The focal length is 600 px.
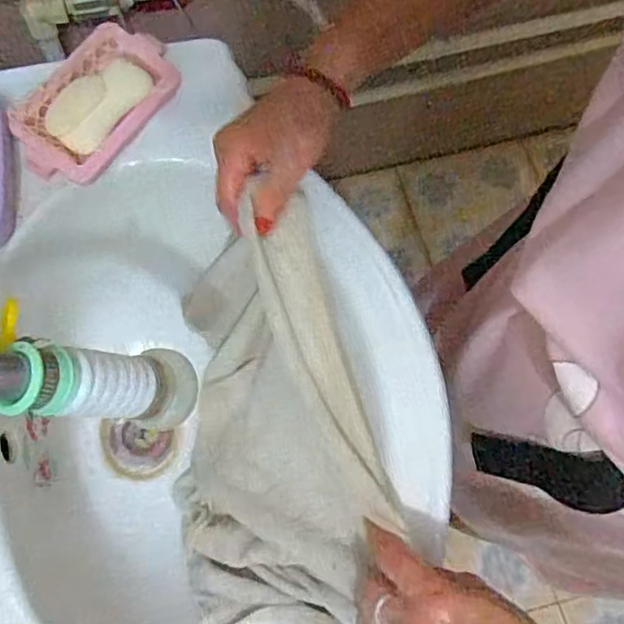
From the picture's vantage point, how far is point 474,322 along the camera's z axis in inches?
20.45

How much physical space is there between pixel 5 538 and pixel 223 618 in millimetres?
166

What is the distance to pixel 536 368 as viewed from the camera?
0.402 m

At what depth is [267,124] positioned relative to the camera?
1.218 feet

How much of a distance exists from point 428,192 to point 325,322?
31.6cm

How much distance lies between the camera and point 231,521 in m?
0.482

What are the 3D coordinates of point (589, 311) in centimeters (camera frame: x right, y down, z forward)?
(13.0, -0.1, 30.5)

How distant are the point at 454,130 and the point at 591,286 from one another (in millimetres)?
380

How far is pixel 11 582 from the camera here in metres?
0.378

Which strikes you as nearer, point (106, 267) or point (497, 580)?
point (106, 267)

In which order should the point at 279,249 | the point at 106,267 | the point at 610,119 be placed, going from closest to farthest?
the point at 610,119, the point at 279,249, the point at 106,267

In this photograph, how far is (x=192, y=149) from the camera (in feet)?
1.614

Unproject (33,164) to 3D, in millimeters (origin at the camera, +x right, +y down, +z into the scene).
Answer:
(-218, -116, 445)

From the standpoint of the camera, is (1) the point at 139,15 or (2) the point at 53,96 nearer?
(2) the point at 53,96

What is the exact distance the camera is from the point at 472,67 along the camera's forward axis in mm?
599

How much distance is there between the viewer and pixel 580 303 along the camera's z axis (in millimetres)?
308

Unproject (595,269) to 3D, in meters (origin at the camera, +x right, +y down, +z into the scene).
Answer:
(0.129, -0.021, 0.294)

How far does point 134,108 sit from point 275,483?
0.317 m

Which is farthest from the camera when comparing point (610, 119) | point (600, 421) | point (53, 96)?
point (53, 96)

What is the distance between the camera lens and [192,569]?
481 millimetres

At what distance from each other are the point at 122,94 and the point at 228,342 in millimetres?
227

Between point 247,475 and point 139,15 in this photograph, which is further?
point 139,15

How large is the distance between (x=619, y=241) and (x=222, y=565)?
358 mm
